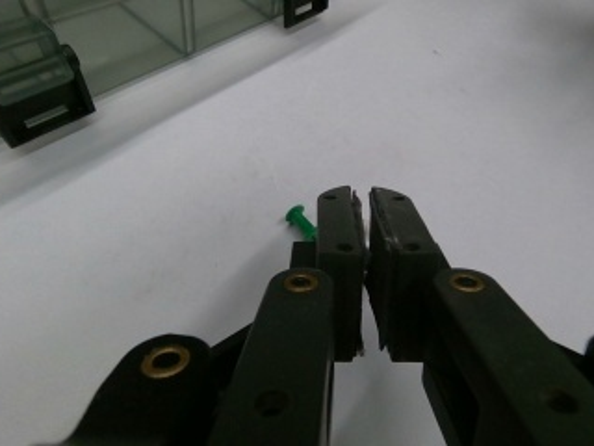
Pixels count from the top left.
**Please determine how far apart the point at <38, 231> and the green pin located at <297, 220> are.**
My estimate is 7.2cm.

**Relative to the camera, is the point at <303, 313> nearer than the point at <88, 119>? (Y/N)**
Y.

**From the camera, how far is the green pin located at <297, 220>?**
Maybe 12.6cm.

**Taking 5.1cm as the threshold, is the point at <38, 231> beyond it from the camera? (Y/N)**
Y.

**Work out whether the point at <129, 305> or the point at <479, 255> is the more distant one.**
Probably the point at <479, 255>.

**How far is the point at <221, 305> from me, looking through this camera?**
Looks like 11.2cm.

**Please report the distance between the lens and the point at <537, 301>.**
It's about 12.8cm away.

